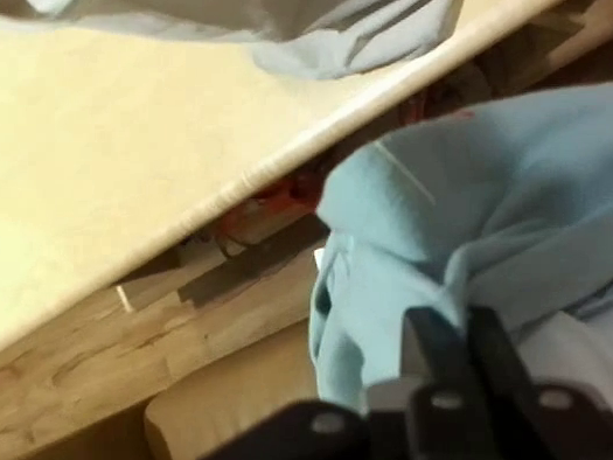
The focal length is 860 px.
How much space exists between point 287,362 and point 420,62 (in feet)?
1.253

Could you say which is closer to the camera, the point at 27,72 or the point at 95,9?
the point at 95,9

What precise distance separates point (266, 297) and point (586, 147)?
1.386 m

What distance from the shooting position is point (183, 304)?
5.477ft

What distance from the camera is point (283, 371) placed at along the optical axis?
3.280 ft

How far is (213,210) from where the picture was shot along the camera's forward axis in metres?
0.995

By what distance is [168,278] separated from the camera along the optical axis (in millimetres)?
1518

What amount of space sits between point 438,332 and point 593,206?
0.049 meters

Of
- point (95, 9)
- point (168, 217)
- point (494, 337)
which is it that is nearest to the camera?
point (494, 337)

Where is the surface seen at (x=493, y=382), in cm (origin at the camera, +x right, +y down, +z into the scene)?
(3.0, 2.5, 13.8)

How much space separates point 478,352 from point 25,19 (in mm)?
492

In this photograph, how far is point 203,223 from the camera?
3.325ft

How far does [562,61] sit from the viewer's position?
1.089m

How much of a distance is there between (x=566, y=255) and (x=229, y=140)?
0.807m

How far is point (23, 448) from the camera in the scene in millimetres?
2020

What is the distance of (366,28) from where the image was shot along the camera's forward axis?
2.600ft

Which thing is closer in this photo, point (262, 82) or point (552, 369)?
point (552, 369)

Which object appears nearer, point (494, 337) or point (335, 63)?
point (494, 337)

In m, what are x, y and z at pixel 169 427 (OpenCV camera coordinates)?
(-0.174, 0.253, 1.077)

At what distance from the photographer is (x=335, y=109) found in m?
0.884

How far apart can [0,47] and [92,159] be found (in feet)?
0.674

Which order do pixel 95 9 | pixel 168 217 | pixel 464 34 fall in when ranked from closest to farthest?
pixel 95 9 → pixel 464 34 → pixel 168 217

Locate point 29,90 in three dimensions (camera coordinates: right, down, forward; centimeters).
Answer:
(-35.6, -17.9, 111.5)
